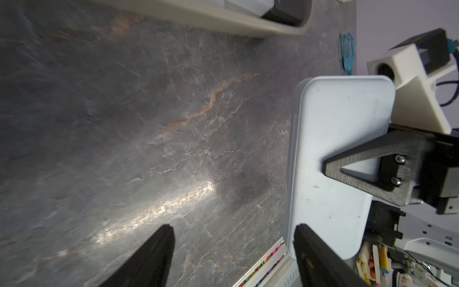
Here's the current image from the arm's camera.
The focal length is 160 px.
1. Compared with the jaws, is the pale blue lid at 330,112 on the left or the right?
Right, I think.
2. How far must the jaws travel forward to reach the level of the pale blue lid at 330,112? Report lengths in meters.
About 0.076 meters, forward only.
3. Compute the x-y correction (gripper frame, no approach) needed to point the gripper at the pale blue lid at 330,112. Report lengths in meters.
Move the gripper 0.088 meters right and 0.045 meters up.
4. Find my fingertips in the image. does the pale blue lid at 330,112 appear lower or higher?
In the image, the pale blue lid at 330,112 appears higher than the fingertips.
